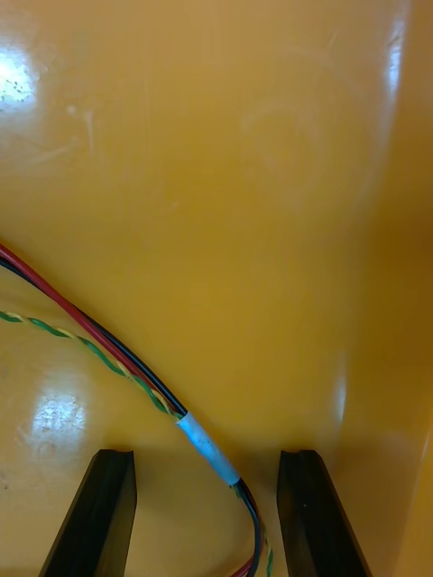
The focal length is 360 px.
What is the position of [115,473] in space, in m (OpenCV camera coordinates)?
(-0.024, 0.047, 0.090)

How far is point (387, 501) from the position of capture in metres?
0.105

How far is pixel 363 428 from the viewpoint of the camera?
0.097 metres

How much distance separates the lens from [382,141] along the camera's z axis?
0.240 feet

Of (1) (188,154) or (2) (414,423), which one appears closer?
(1) (188,154)

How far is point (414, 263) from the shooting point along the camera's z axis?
0.081 meters

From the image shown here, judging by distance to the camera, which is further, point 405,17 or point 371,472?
point 371,472

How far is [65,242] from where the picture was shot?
3.18 inches

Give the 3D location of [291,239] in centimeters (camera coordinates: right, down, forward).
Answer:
(1.9, -1.1, 8.0)

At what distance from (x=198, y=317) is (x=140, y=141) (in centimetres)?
4.1

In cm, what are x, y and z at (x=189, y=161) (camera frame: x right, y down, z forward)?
(-0.4, -2.7, 7.5)

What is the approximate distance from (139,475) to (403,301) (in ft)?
0.283

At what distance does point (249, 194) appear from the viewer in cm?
7.7

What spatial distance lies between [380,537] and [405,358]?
6.4 cm

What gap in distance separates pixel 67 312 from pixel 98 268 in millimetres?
14

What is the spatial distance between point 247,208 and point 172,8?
0.132ft

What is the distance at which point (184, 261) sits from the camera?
82 millimetres

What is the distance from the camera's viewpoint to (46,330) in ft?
0.286

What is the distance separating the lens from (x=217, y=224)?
0.079m

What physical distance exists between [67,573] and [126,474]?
0.026 meters

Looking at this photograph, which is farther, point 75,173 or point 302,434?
point 302,434
